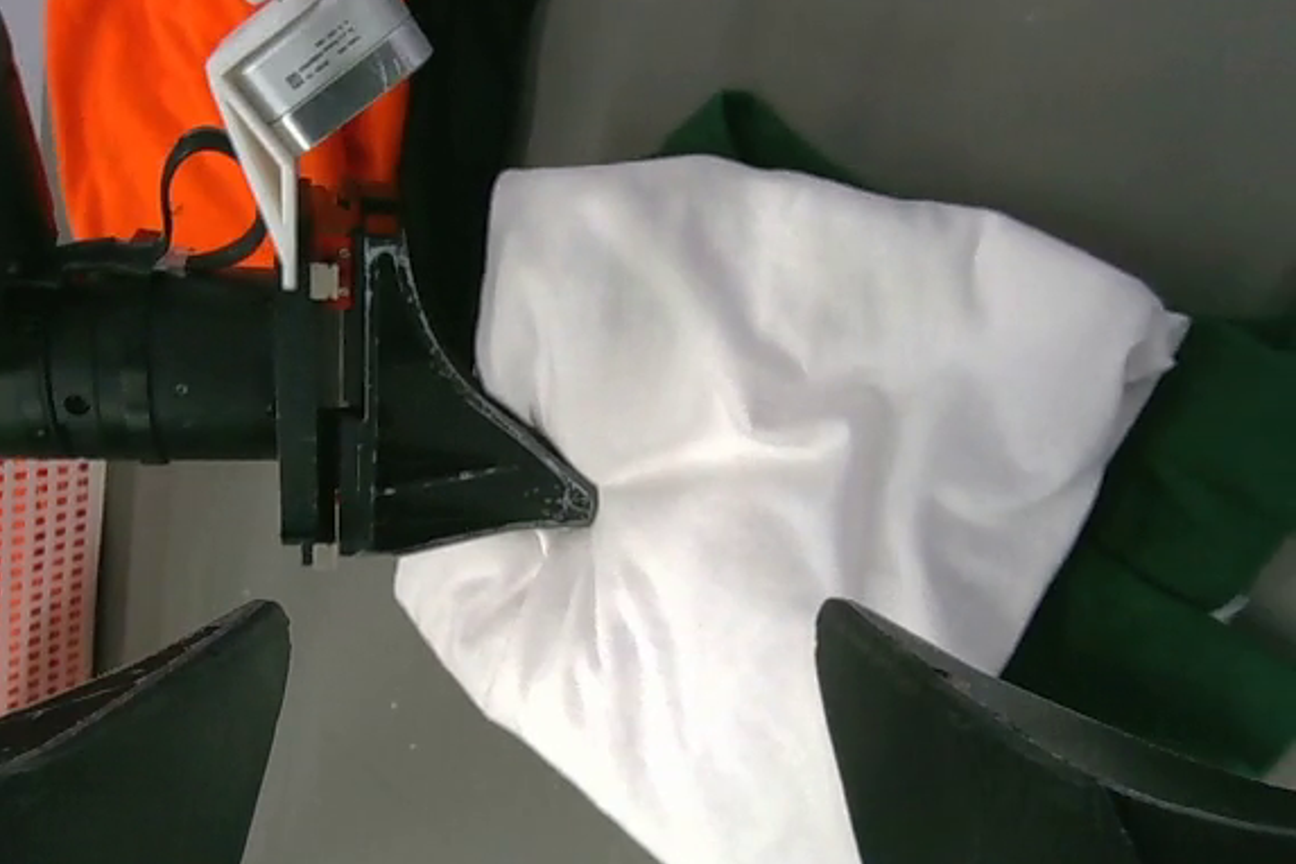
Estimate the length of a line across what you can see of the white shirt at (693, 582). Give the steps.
True size ≈ 20.1 cm
Opposite edges: (593, 802), (870, 195)
Size in the image = √((870 − 593)² + (802 − 195)²) = 667 px
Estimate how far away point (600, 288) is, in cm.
24.7
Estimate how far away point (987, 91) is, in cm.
24.4
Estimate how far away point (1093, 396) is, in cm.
19.8
